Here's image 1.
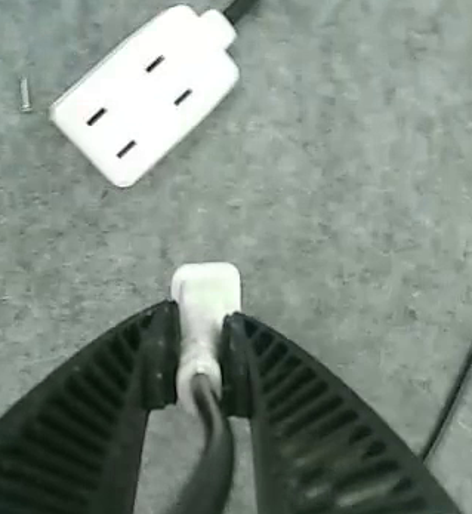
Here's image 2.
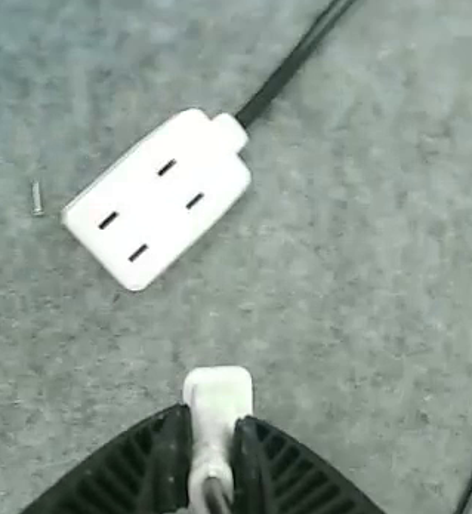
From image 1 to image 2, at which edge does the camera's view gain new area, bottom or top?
top
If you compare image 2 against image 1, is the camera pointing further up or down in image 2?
up
